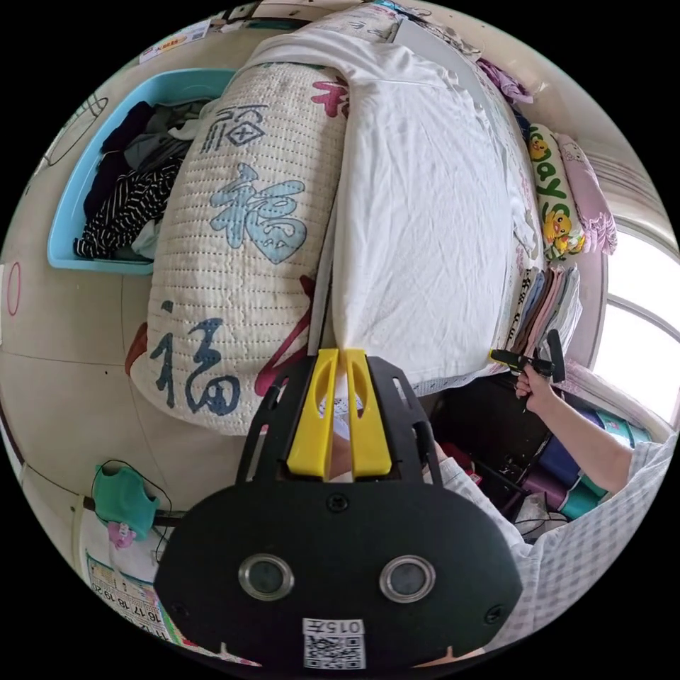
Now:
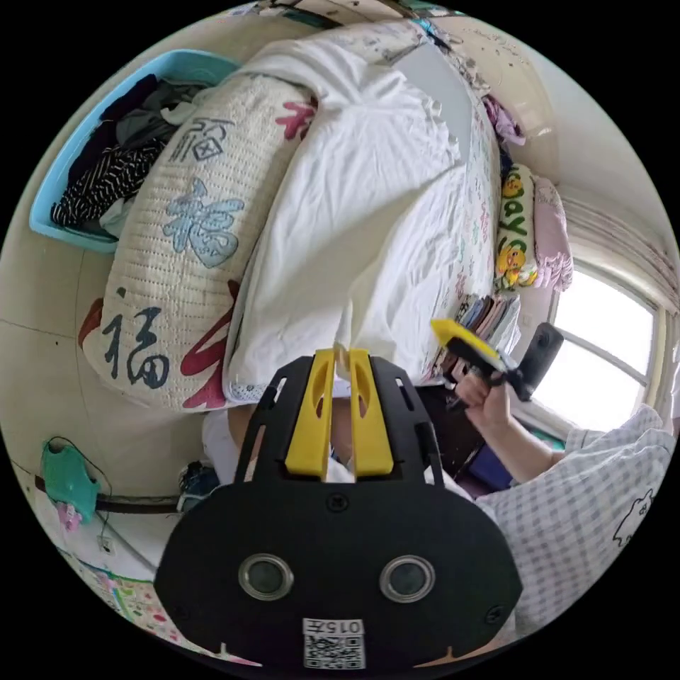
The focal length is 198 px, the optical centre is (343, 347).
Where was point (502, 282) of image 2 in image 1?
[553, 252]
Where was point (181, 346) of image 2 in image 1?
[254, 362]
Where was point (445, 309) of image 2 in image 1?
[511, 288]
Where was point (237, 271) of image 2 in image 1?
[310, 264]
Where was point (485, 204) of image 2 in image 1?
[521, 169]
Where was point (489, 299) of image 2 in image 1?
[549, 271]
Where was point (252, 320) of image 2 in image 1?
[341, 320]
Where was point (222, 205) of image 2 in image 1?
[279, 188]
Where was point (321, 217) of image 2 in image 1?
[396, 191]
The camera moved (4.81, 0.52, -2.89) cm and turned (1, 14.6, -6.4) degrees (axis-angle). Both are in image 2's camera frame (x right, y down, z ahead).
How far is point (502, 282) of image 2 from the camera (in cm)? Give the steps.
Match in image 1: (553, 252)
Lens distortion: too large to triangulate
Estimated depth ~ 109.2 cm
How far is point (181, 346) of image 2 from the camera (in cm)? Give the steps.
Match in image 1: (254, 362)
Lens distortion: too large to triangulate
Estimated depth ~ 14.9 cm
